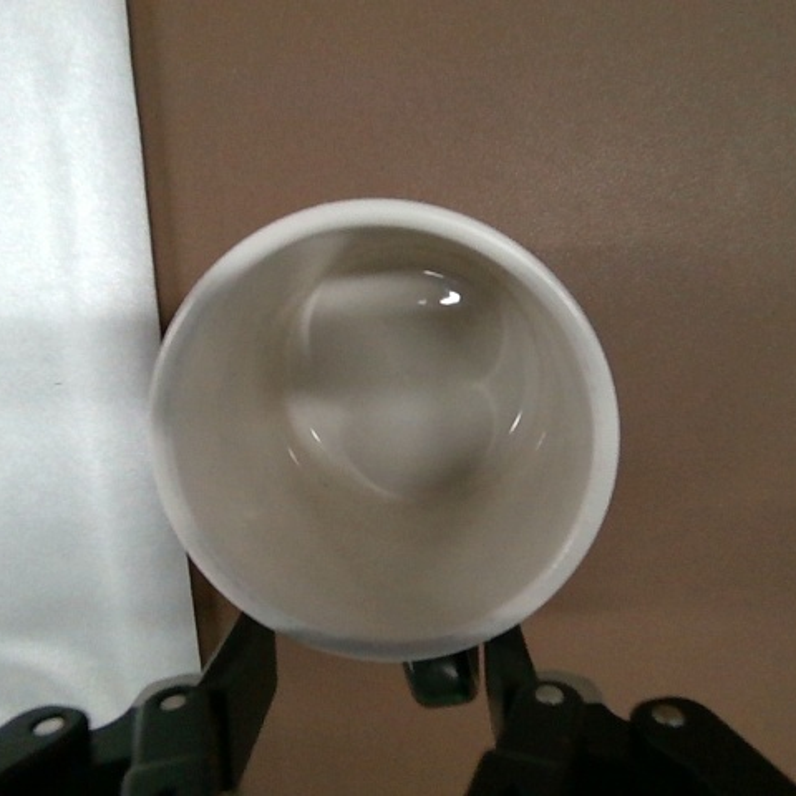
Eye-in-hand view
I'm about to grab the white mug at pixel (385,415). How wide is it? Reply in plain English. Just about 86 millimetres.
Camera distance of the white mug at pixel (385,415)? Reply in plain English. Roughly 204 millimetres from the viewpoint.
